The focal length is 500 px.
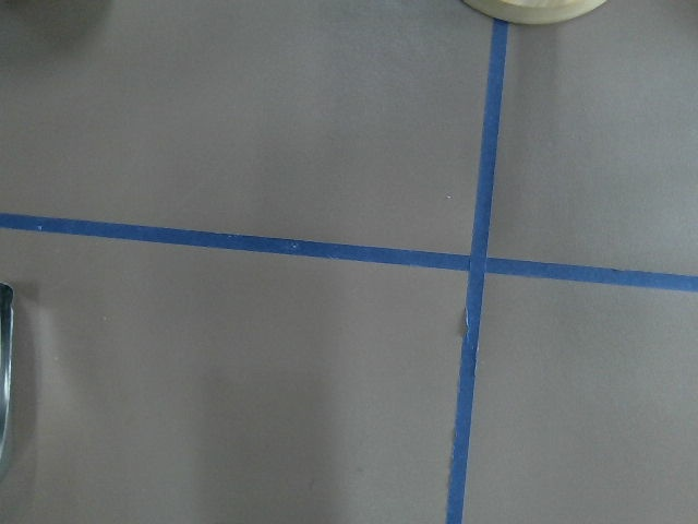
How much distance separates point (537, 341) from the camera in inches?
12.62

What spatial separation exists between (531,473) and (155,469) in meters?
0.242

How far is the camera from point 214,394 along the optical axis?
1.072 ft

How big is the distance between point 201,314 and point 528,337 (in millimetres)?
211

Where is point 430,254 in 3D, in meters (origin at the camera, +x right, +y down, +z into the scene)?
(0.051, -0.004, 0.323)

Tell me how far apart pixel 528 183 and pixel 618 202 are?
0.058 meters

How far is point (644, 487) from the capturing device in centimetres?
31.8

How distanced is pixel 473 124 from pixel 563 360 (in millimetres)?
161

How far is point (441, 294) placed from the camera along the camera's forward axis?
1.058 feet

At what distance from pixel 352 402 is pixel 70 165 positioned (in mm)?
241

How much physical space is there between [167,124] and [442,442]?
0.272 m

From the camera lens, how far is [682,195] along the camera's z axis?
0.319 m

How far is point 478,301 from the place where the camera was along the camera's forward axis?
32.2 centimetres

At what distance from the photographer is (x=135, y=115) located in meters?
0.330

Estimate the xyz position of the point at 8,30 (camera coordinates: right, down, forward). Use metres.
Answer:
(-0.228, -0.154, 0.334)

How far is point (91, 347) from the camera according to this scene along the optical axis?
330 millimetres

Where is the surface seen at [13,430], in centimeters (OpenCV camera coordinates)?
(-22.2, 11.2, 33.0)

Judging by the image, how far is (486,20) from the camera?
0.324 metres
